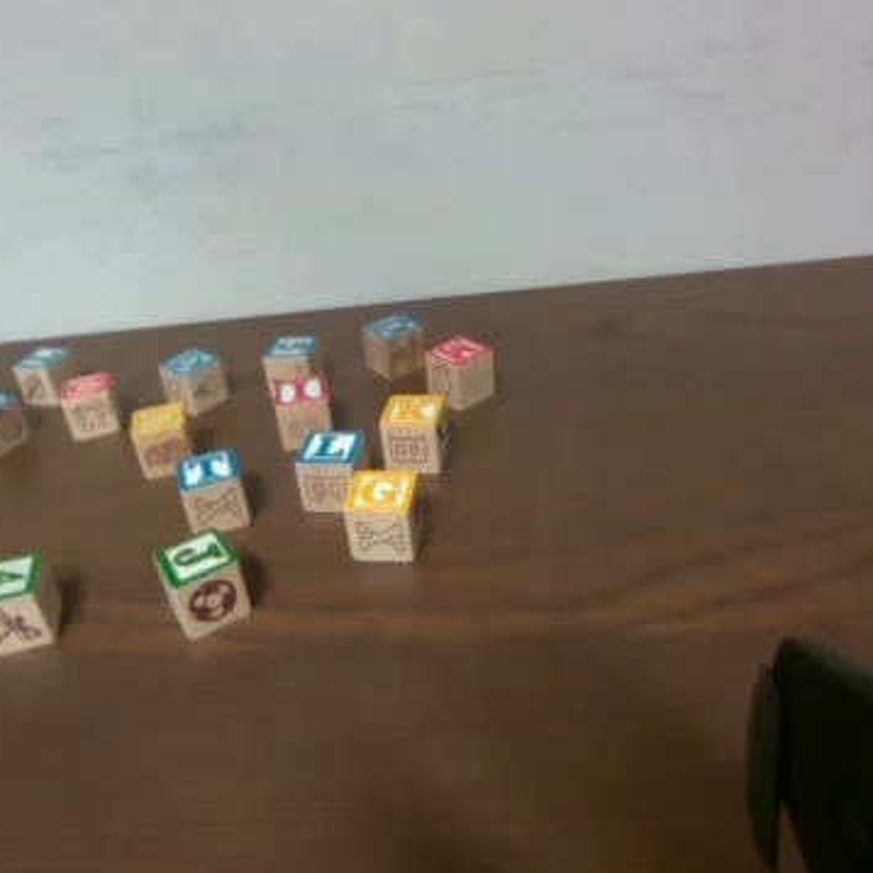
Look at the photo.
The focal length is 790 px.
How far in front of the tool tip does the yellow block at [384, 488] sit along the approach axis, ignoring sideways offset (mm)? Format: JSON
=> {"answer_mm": 242}
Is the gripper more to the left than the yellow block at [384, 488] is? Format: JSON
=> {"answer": true}
